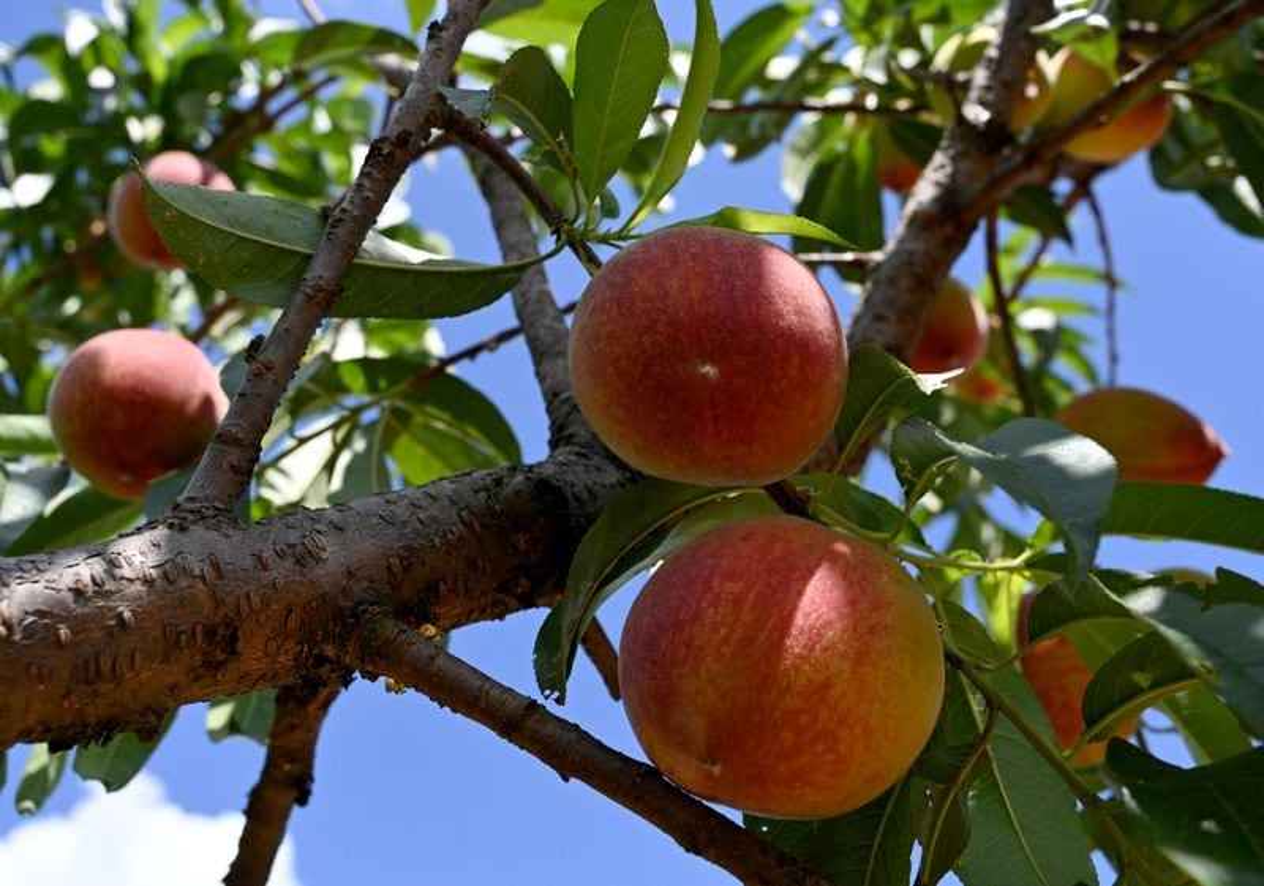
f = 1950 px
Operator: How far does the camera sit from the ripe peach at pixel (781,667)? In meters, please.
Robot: approximately 0.460 m
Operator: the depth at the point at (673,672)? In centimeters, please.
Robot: approximately 46.6 cm
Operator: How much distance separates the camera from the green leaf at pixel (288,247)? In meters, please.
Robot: approximately 0.520 m
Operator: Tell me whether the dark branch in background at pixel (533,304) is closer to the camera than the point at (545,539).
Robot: no
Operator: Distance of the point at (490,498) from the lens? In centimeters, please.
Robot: approximately 53.0 cm
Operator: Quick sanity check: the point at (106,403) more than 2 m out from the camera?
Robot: no
